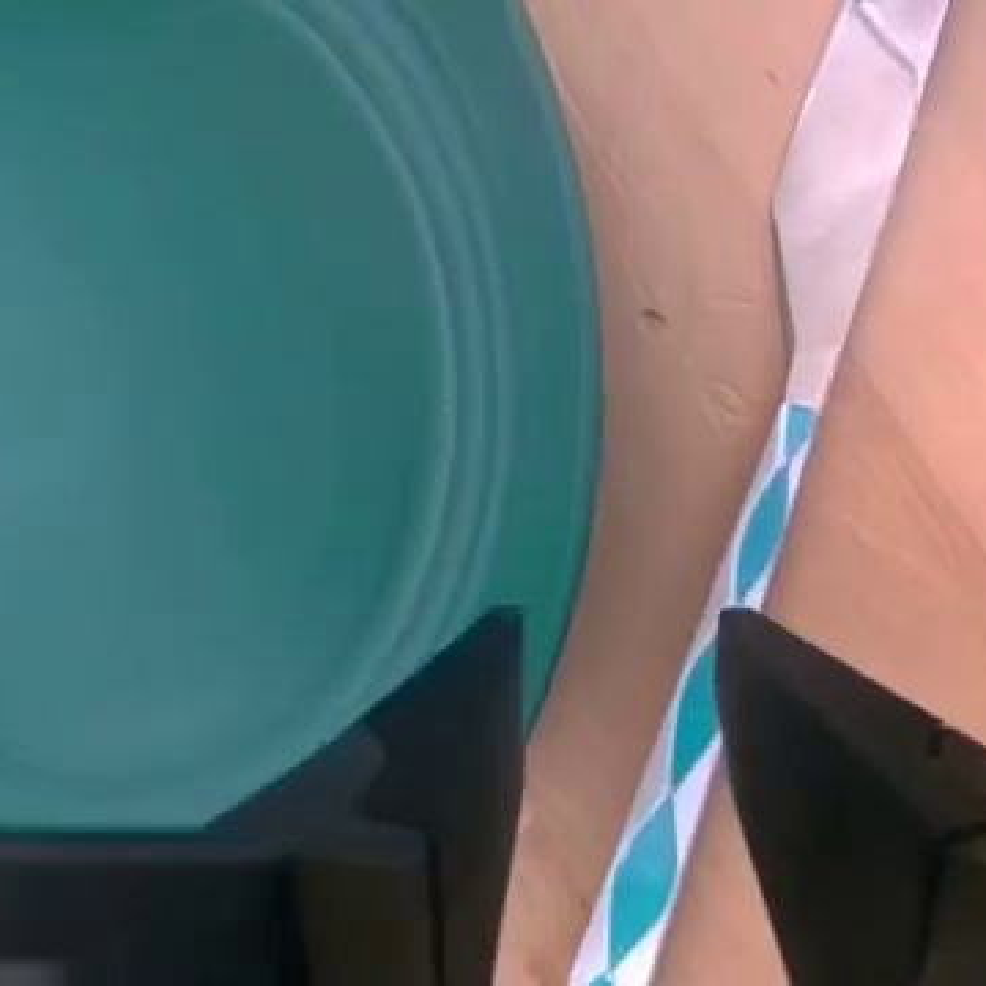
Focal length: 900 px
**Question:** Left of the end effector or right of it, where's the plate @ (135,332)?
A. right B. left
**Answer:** B. left

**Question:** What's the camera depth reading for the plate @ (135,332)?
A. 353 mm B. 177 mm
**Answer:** B. 177 mm

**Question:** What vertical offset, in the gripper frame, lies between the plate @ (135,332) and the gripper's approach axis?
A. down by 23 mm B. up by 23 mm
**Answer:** B. up by 23 mm

